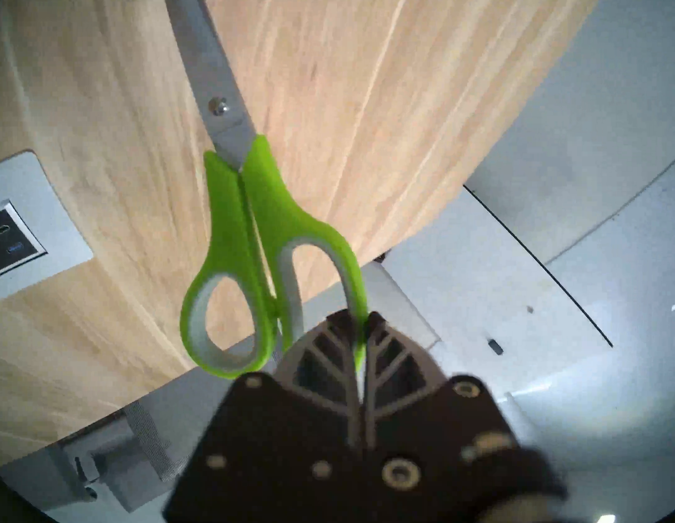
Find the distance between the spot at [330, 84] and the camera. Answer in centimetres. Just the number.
24.5
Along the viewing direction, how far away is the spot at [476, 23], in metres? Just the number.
0.276
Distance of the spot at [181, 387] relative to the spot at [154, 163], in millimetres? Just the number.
719
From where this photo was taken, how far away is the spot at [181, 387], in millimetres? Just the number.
754
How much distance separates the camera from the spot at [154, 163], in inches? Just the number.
8.3
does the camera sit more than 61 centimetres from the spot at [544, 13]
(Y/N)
N.
